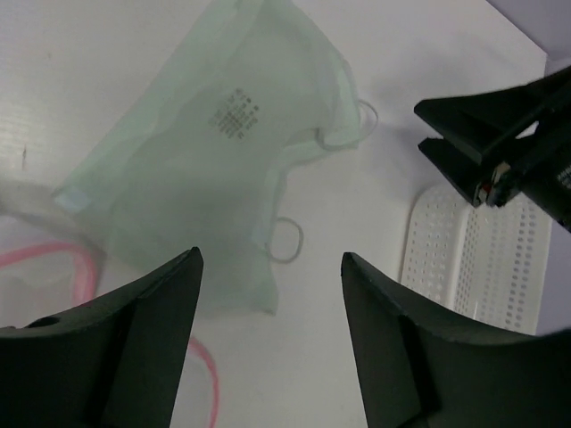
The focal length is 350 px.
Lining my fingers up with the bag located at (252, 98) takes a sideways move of 0.024 metres left.
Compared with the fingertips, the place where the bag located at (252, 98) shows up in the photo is higher.
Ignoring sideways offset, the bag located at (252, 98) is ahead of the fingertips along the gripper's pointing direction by 0.195 metres.
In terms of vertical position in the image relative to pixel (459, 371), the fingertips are further up.
